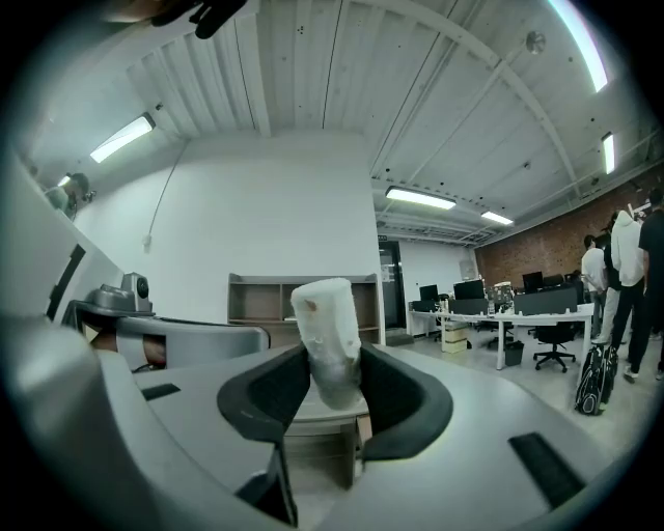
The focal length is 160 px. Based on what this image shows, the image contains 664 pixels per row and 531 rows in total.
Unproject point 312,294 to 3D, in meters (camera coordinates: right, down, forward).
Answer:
(-0.013, 0.017, 0.094)

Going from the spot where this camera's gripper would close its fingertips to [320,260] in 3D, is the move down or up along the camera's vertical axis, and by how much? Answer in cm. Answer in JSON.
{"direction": "up", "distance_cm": 8.4}

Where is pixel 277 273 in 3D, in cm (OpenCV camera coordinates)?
(-36.4, 4.9, 97.3)

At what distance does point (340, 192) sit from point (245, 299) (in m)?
1.042

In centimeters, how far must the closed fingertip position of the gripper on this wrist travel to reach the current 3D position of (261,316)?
95.6

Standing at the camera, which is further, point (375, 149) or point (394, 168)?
point (394, 168)

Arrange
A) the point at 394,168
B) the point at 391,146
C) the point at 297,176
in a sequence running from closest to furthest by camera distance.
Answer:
the point at 297,176
the point at 391,146
the point at 394,168

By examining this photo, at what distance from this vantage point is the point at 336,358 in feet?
0.299

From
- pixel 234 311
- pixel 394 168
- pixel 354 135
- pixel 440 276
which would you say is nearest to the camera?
pixel 234 311

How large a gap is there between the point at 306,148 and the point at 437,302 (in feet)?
11.498

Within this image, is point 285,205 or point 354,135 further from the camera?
point 354,135

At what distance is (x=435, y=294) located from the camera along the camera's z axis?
3.044 metres

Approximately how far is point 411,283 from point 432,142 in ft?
11.110

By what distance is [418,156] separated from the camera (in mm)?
1706

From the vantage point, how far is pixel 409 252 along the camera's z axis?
13.779ft

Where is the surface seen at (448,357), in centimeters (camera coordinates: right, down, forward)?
(210.6, 169.3, 227.7)

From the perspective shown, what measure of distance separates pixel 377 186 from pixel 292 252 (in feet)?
6.122

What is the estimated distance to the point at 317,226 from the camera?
108.3 cm

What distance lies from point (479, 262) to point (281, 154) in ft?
19.696

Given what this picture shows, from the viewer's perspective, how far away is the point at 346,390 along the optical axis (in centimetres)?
9.2

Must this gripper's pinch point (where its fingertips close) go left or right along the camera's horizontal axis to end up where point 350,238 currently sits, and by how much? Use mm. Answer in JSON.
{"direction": "right", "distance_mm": 119}

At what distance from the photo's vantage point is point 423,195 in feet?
6.136

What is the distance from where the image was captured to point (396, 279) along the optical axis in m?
4.114

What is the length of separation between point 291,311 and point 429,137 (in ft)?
7.750

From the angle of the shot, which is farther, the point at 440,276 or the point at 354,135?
the point at 440,276

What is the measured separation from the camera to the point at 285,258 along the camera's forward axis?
1.001 m

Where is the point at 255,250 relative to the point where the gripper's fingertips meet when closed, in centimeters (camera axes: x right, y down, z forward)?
(-51.7, -15.4, 87.4)
